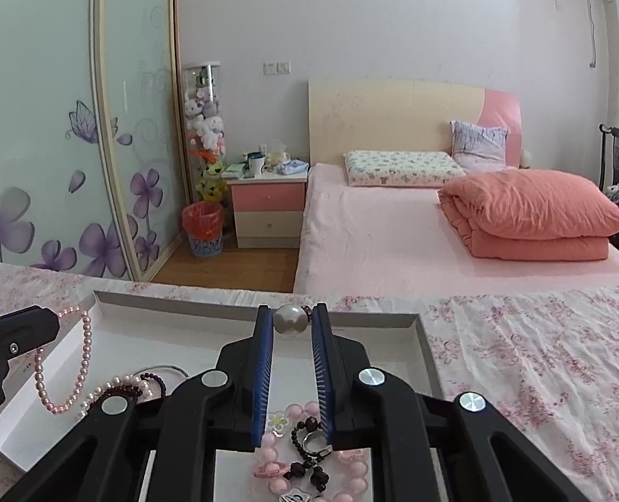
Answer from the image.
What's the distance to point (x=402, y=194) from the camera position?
The depth is 155.5 cm.
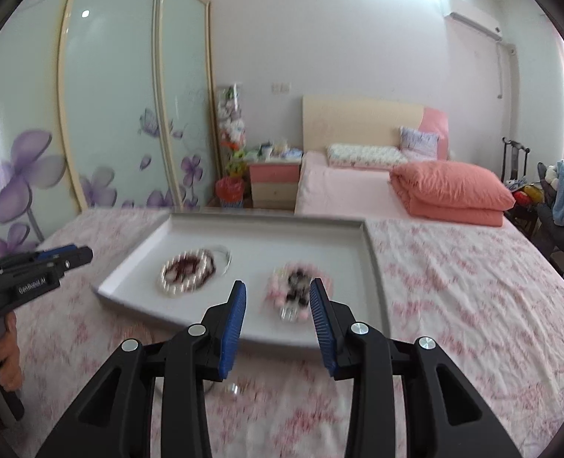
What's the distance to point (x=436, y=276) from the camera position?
The depth is 24.8 cm.
